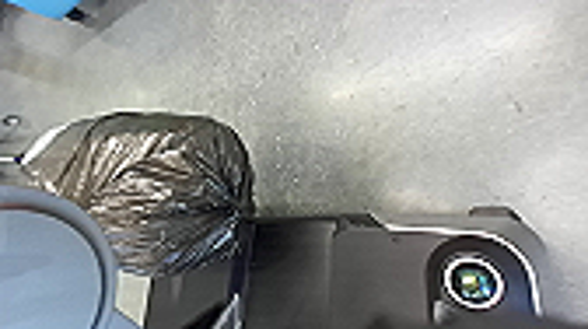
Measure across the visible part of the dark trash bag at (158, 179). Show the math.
Physical size ≈ 28.0 cm
Edge pixels: (95, 119), (231, 250)
Size in pixels = √((231 - 95)² + (250 - 119)²) = 189 px
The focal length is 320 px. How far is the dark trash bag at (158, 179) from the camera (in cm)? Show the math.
Distance from the camera = focal length · physical size / size in pixels = 320 · 28.0 / 189 = 47.4 cm
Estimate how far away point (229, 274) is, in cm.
53.1
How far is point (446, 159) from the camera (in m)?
0.619
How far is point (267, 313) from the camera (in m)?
0.505
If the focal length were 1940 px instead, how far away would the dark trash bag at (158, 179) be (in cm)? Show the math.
Distance from the camera = focal length · physical size / size in pixels = 1940 · 28.0 / 189 = 287.4 cm
